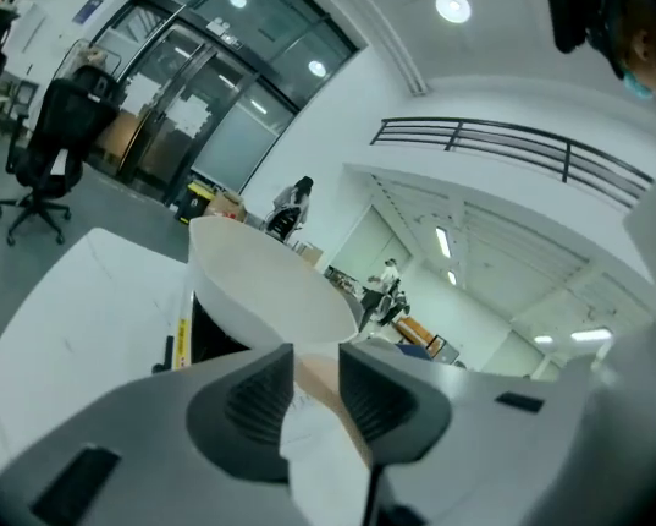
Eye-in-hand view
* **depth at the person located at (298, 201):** 1.98 m.
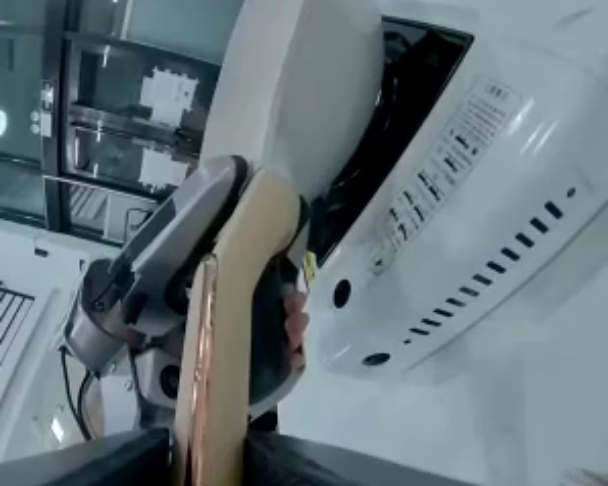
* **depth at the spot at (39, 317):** 3.23 m.
